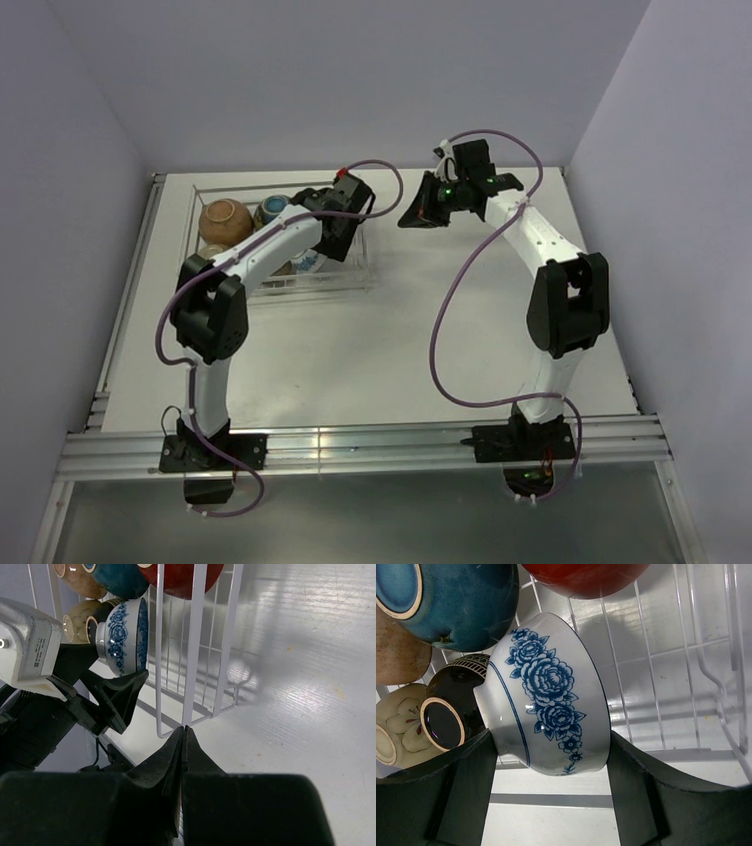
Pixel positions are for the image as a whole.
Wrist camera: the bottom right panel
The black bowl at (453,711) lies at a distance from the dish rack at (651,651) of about 18.5cm.
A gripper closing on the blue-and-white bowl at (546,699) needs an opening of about 6.7cm.
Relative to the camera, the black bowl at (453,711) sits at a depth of 19.0cm.
